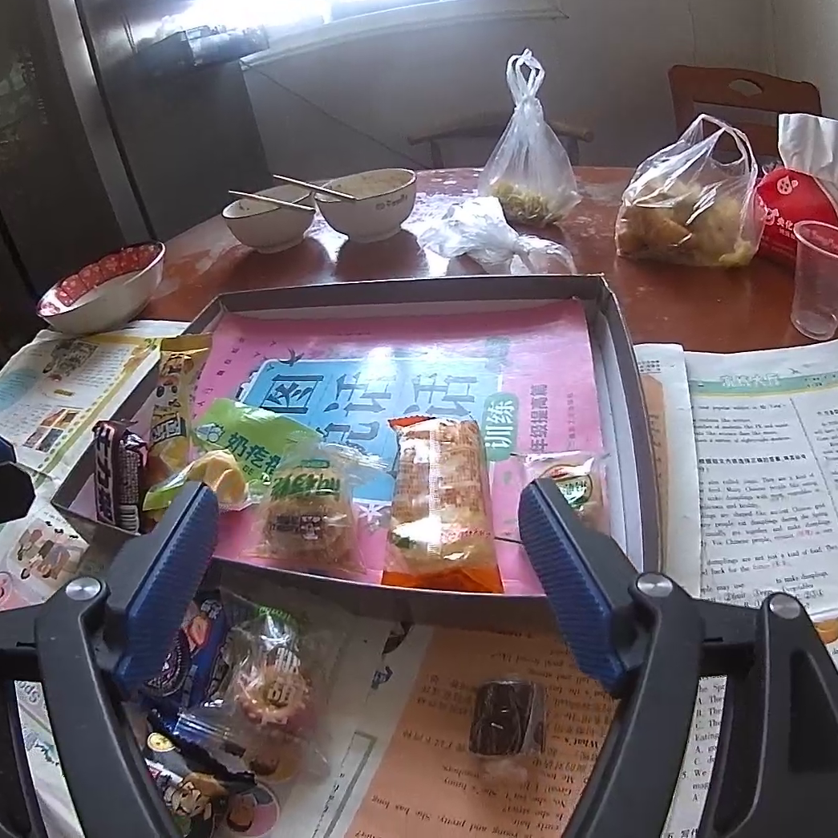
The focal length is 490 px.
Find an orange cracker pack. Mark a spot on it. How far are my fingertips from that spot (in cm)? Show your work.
Where the fingertips would meet: pixel (377, 492), depth ≈ 12.9 cm
Orange cracker pack: pixel (440, 504), depth ≈ 19.8 cm
Forward = object depth − fingertip depth = 19.8 − 12.9 = 6.9 cm
Right of the fingertips ≈ 2.7 cm
Down from the fingertips ≈ 2.5 cm
Total distance = √(forward² + right² + down²) = √(6.9² + 2.7² + 2.5²) = 7.8 cm
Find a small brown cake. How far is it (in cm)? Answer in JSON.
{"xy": [505, 717], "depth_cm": 12.7}
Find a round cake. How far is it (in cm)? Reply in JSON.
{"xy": [308, 513], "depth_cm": 19.9}
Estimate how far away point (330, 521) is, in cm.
19.5
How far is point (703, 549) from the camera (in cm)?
17.6
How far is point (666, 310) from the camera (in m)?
0.33
